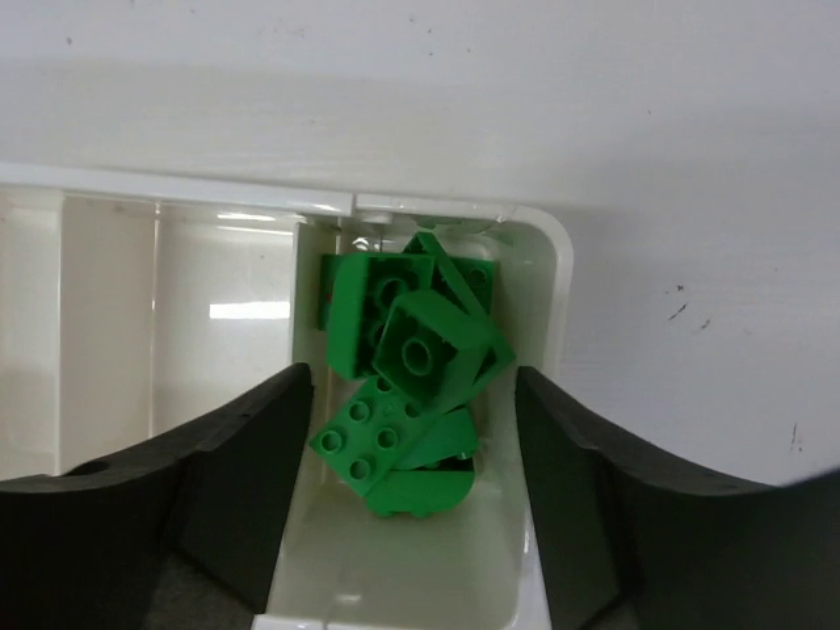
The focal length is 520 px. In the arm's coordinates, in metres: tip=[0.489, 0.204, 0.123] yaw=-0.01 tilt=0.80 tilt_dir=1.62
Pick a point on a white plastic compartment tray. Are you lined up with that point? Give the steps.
White plastic compartment tray: at (159, 294)
Spot straight below the gripper: (421, 359)
Gap right in the image ≈ -0.131 m
Gap up in the image ≈ 0.020 m
Image right, in the arm's axes = (cos(yaw), sin(yaw)) = (cos(-0.01), sin(-0.01)) = (1.000, -0.010)
Image up, in the arm's axes = (-sin(yaw), cos(yaw)) = (0.010, 1.000)
Move = gap right * image right + gap up * image up = -0.131 * (1.000, -0.010) + 0.020 * (0.010, 1.000) = (-0.131, 0.021) m
Target = tip + move = (0.489, 0.204) + (-0.131, 0.021) = (0.358, 0.225) m
Distance to move = sqrt((-0.131)^2 + 0.021^2) = 0.133 m
Lined up (within 0.02 m)? 0.133 >= 0.02, so no
